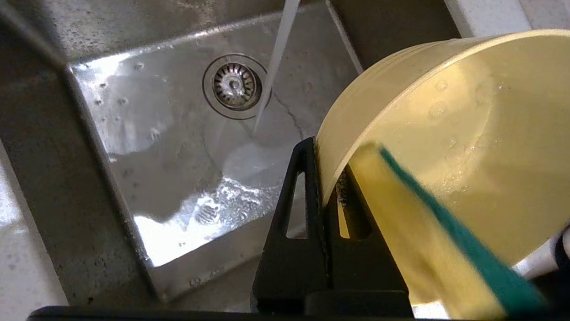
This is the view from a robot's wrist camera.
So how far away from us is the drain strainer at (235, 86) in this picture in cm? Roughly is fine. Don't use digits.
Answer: Fifty-one centimetres.
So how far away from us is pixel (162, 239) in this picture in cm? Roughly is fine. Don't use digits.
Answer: Forty-four centimetres.
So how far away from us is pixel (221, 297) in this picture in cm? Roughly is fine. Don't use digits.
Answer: Forty centimetres.
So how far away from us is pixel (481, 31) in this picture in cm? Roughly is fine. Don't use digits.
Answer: Thirty-seven centimetres.
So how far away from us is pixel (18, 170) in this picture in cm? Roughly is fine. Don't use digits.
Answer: Twenty-four centimetres.
